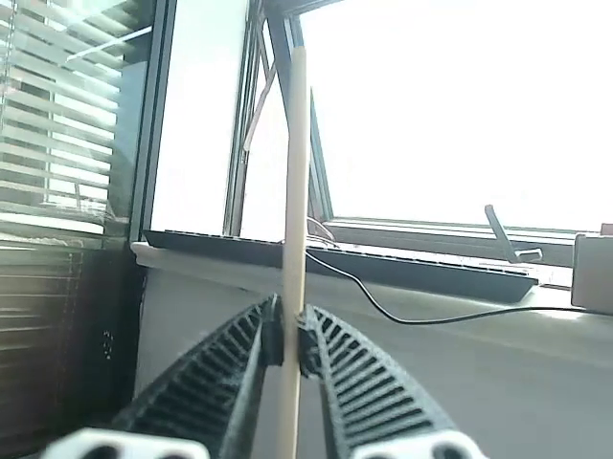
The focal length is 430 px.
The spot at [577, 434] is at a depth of 30.4 cm.
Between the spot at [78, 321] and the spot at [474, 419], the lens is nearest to the spot at [474, 419].
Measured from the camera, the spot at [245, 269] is 47.9 cm away.
